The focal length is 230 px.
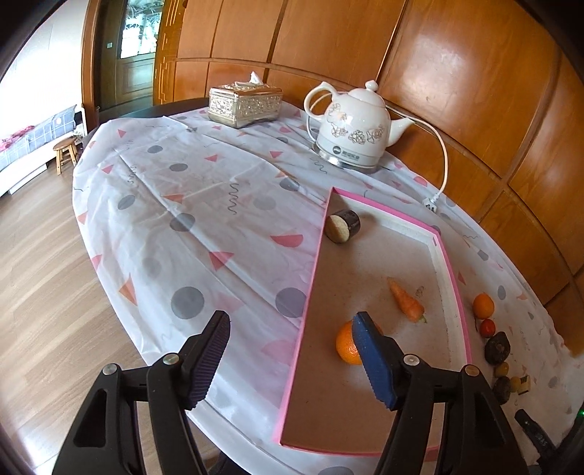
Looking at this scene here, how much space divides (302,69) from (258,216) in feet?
1.82

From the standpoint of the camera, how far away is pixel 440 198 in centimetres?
43.2

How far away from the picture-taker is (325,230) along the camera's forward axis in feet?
0.86

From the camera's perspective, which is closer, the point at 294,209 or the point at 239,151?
the point at 294,209

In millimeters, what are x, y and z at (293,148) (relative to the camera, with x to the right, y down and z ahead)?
(6, -217, 422)

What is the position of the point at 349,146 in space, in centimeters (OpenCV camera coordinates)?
(11.5, -21.1, 39.2)

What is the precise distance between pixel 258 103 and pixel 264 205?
1.164 feet

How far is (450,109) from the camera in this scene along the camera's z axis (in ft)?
1.08

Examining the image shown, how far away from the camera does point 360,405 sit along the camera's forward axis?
0.15 meters

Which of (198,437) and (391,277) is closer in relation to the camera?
(198,437)

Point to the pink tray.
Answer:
(315, 285)

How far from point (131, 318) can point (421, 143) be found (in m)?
0.63

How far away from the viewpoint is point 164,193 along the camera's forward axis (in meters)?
0.26

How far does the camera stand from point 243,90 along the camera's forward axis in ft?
1.36

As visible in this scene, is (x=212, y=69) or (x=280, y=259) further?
(x=212, y=69)

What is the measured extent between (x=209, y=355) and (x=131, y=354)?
6.04 inches

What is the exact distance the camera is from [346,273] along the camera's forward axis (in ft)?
0.78

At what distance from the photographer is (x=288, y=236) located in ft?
0.85
